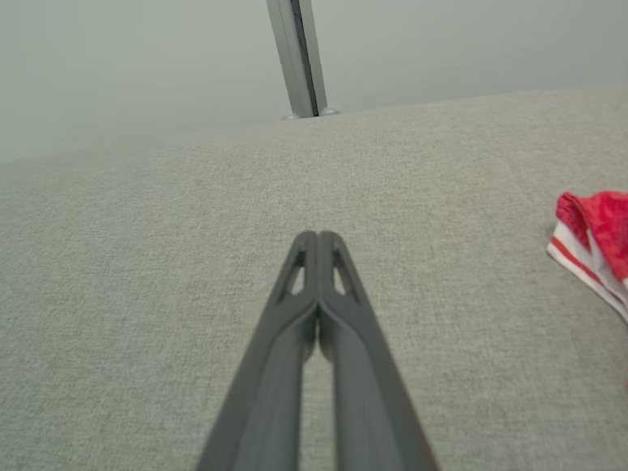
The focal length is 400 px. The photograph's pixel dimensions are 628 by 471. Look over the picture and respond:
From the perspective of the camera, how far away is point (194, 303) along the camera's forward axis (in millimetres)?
218

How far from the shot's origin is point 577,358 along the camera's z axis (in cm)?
16.0

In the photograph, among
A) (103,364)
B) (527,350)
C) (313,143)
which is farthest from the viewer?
(313,143)

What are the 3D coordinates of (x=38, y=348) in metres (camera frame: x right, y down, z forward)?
(-0.149, 0.061, 0.215)

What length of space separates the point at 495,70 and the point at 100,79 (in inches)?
26.51

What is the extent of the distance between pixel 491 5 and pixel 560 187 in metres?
0.466

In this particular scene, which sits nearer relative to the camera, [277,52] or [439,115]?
[439,115]

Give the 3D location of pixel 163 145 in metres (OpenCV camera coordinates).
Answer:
(-0.155, -0.093, 0.407)

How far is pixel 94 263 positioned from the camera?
262 millimetres

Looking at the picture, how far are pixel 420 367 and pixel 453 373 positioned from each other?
0.013 metres

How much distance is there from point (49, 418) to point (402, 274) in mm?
181

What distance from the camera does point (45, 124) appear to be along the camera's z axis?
0.761 metres

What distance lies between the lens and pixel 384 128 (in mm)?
347

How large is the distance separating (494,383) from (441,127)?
0.231 meters

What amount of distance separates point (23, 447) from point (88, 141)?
0.733 metres

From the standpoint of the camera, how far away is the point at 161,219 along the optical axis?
28.7 cm

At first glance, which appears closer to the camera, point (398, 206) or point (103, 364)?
point (103, 364)

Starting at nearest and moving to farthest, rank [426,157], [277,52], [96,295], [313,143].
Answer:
1. [96,295]
2. [426,157]
3. [313,143]
4. [277,52]

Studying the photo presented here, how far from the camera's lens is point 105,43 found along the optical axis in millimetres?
649

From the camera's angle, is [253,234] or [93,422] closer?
[93,422]

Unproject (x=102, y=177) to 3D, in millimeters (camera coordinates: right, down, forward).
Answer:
(-196, -54, 368)

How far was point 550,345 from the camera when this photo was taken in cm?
16.6

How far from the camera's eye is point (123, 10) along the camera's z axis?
2.014 feet
